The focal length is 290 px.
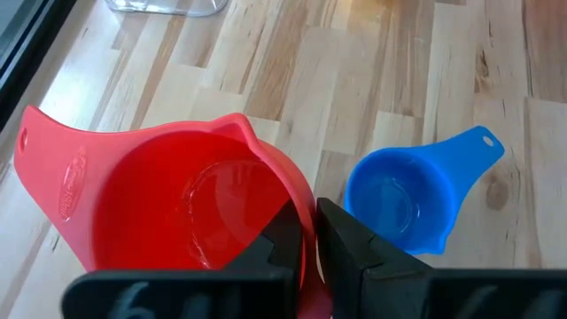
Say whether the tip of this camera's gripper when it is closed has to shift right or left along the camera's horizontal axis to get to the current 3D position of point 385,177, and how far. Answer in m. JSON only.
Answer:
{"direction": "right", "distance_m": 0.075}

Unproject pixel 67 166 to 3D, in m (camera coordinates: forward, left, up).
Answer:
(0.107, 0.082, -0.002)

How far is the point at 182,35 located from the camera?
0.314 m

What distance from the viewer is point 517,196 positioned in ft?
0.795

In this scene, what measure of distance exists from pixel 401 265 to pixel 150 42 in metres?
0.343

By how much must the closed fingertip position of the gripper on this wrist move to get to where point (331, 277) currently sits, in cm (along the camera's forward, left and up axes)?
(-2.9, -0.3, -1.3)

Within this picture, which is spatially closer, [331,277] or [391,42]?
[331,277]

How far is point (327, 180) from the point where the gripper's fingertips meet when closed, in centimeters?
14.9

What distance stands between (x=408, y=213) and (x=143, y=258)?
203 millimetres

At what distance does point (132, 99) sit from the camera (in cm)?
29.2

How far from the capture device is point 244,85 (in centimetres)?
29.1

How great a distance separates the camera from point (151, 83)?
0.297 metres

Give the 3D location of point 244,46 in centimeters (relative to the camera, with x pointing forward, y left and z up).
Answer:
(30.6, 4.4, 12.3)

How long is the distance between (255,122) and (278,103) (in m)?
0.030

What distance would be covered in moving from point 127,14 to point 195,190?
30.7 centimetres

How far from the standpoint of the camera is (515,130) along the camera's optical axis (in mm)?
260

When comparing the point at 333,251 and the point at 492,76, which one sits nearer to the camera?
the point at 333,251

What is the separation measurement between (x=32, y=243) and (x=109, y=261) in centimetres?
22.3

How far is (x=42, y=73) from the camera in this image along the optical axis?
0.308 metres

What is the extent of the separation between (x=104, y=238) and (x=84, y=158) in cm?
3.0

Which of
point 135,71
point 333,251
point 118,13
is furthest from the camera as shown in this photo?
point 118,13

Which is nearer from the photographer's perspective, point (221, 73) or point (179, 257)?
point (179, 257)

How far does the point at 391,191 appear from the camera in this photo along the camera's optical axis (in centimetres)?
24.4

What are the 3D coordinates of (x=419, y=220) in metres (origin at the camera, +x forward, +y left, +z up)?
(0.231, -0.109, -0.047)

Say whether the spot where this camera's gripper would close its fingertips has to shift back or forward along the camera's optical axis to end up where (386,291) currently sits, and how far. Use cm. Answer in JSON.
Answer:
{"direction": "back", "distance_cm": 6.0}

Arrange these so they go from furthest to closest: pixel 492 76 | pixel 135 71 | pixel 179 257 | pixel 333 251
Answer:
pixel 135 71
pixel 492 76
pixel 179 257
pixel 333 251

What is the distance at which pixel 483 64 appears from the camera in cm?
28.4
